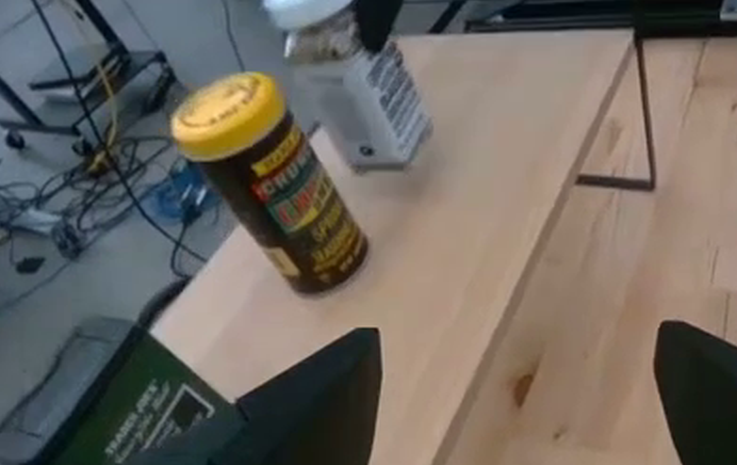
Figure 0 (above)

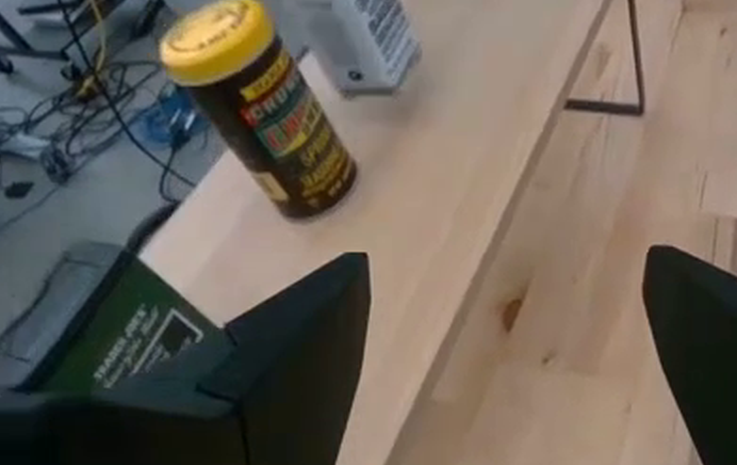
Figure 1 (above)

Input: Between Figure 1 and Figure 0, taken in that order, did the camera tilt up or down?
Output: up
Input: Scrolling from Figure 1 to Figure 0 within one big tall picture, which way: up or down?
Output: up
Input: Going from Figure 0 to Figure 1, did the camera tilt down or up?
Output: down
